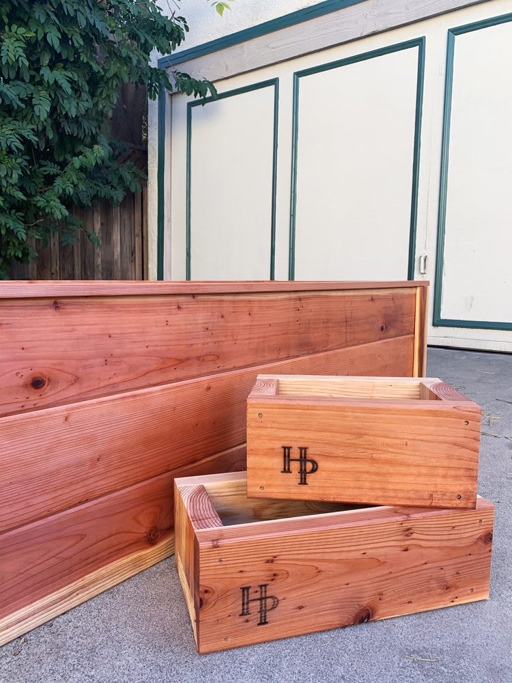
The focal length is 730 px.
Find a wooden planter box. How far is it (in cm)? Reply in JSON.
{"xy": [317, 563], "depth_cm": 95.1}
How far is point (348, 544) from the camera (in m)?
0.96
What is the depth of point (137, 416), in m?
1.01
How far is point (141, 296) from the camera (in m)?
1.01
